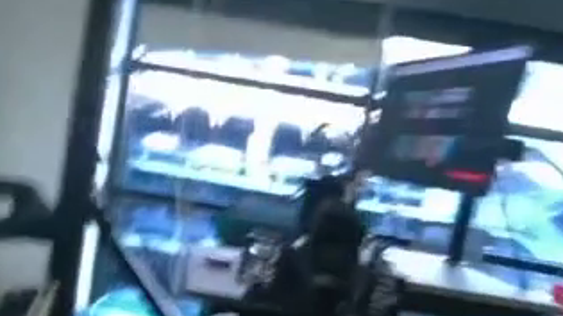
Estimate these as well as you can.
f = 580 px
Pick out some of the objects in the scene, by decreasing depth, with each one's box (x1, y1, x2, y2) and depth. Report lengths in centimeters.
1. black office chair: [125, 104, 177, 157]; 359.6 cm
2. black office chair: [173, 107, 213, 150]; 354.4 cm
3. black office chair: [213, 116, 256, 154]; 351.2 cm
4. black office chair: [268, 123, 304, 159]; 346.7 cm
5. black office chair: [300, 125, 334, 162]; 342.2 cm
6. black monitor: [356, 46, 531, 196]; 129.9 cm

